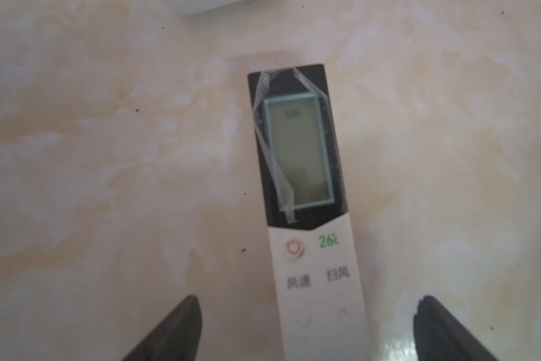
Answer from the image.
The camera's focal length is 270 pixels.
Relative to the gripper, how far over to the left or right is the slim white plastic remote control near 326,341, in inches?
0.3 to the right
